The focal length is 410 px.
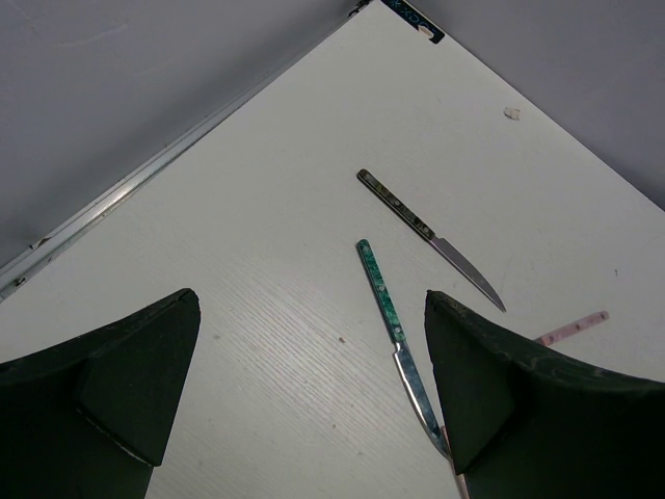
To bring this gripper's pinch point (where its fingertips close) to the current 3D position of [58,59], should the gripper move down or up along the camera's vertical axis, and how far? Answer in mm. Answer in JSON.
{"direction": "up", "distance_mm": 156}

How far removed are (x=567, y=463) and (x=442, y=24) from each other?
0.692 meters

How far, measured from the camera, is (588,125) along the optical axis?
604 millimetres

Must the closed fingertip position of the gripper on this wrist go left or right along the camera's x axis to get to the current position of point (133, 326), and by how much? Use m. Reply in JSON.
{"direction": "left", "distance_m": 0.044}

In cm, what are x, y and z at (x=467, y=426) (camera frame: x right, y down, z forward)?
(3.6, 4.4, 10.4)

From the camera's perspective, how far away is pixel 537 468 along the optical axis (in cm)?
7.0

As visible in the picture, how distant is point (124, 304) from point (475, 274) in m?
0.377

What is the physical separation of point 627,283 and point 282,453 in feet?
1.647

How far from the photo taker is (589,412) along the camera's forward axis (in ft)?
0.178

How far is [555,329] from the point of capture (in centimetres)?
48.4

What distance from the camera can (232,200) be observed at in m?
0.431

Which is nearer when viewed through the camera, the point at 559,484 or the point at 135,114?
the point at 559,484

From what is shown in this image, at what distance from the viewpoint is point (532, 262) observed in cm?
51.1

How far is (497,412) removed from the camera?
0.278ft

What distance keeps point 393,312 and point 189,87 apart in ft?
1.065

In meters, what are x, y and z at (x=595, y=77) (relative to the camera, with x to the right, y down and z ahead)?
(0.375, -0.243, 0.557)

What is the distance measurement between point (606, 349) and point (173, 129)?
579 mm

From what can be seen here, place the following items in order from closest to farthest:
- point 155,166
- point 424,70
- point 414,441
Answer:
point 414,441 → point 155,166 → point 424,70

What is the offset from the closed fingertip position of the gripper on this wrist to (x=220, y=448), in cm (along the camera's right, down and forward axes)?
(-8.3, 15.0, 19.7)

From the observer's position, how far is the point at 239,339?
383mm

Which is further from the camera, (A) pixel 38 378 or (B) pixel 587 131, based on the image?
(B) pixel 587 131

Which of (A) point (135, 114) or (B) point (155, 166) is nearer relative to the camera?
(A) point (135, 114)

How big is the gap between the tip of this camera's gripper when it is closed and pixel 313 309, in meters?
0.265

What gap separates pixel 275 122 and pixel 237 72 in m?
0.081

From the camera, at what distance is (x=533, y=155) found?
0.581 m

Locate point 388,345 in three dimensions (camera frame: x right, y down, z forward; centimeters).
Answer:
(6.5, 9.5, 41.9)

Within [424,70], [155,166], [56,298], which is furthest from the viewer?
[424,70]
